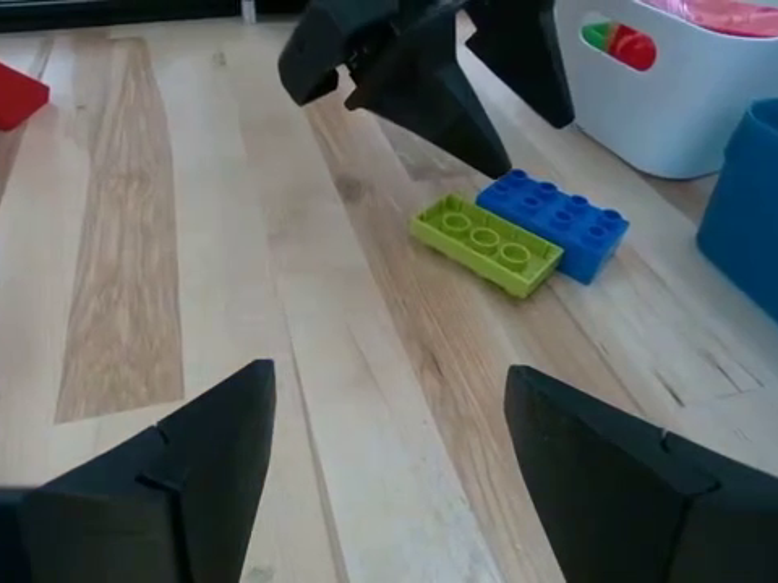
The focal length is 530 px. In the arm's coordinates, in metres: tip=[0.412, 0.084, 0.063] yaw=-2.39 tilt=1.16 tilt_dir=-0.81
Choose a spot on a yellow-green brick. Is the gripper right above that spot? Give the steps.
Yellow-green brick: pixel (488, 243)
Going straight down, the gripper lands at: (378, 532)
Gap right in the image ~ 0.057 m
Gap up in the image ~ 0.130 m
Image right, in the arm's axes = (cos(yaw), sin(yaw)) = (cos(-2.39), sin(-2.39)) = (-0.731, -0.683)
Image up, in the arm's axes = (-sin(yaw), cos(yaw)) = (0.683, -0.731)
Move = gap right * image right + gap up * image up = 0.057 * (-0.731, -0.683) + 0.130 * (0.683, -0.731) = (0.047, -0.134) m
New position = tip + move = (0.412, 0.084) + (0.047, -0.134) = (0.459, -0.050) m
Length of the move = sqrt(0.047**2 + (-0.134)**2) = 0.142 m
Lined up (within 0.02 m)? 0.142 >= 0.02, so no
